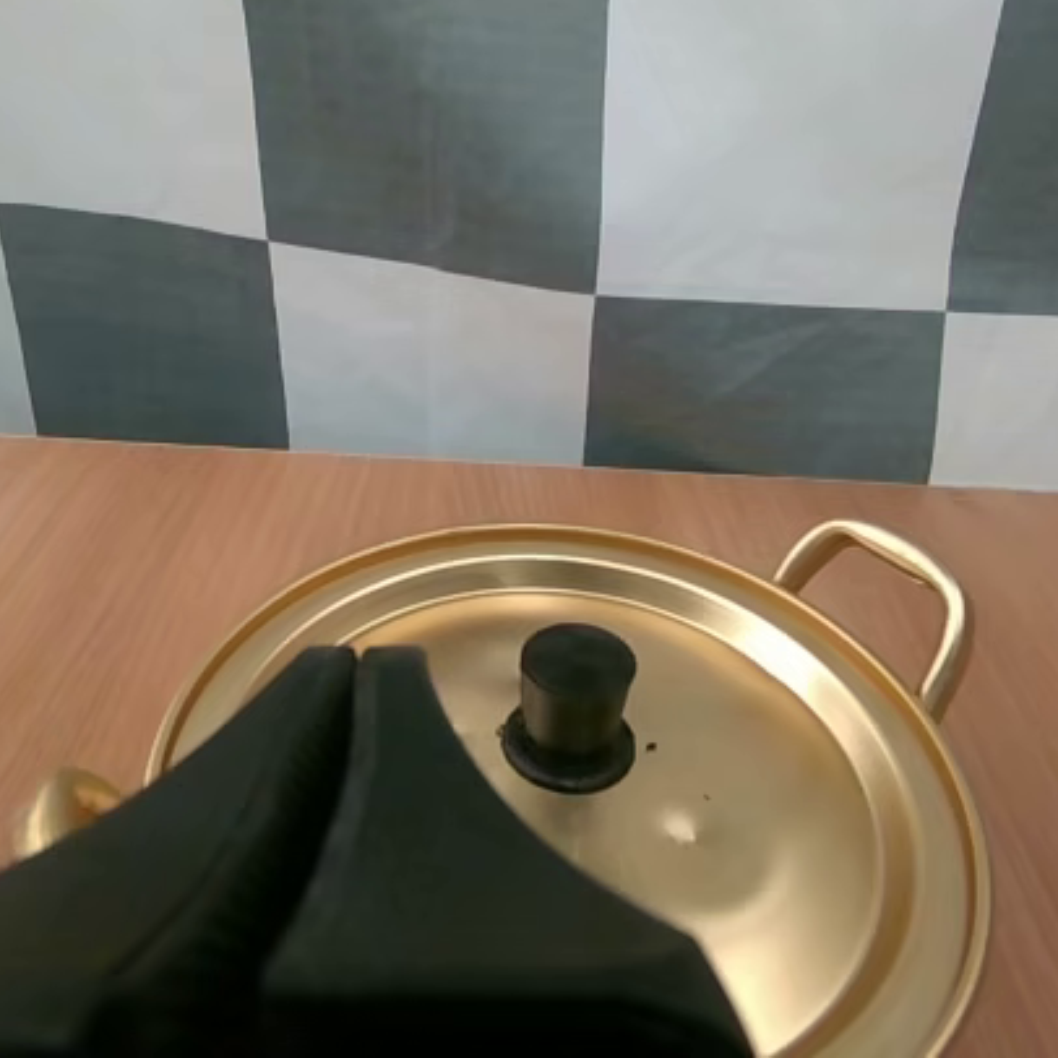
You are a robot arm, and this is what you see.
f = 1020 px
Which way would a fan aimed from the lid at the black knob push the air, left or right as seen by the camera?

Left.

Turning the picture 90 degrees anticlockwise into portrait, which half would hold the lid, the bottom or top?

Top.

